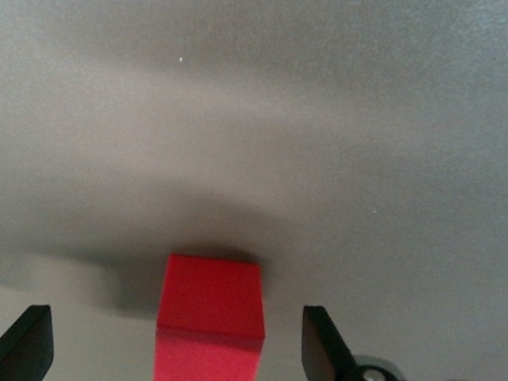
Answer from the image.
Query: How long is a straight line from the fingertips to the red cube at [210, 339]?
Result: 42 mm.
